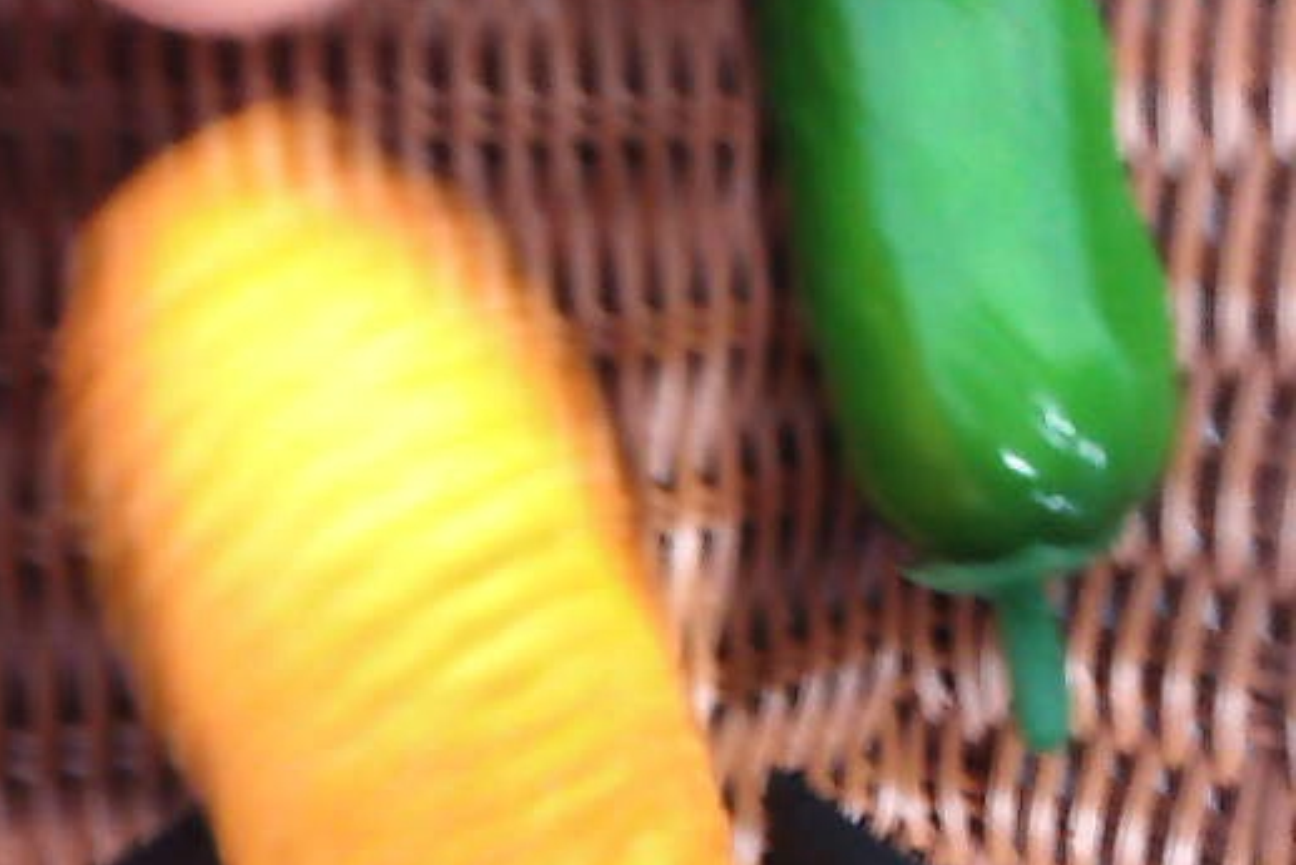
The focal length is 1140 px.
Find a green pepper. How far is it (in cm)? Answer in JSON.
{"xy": [958, 254], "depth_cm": 10.8}
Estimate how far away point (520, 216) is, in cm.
12.8
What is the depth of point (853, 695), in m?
0.145
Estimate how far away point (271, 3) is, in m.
0.100
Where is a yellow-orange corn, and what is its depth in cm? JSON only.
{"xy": [419, 577], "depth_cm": 9.0}
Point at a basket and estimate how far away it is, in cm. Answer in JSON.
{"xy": [542, 78], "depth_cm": 12.7}
